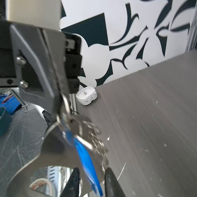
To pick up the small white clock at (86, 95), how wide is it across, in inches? 3.8 in
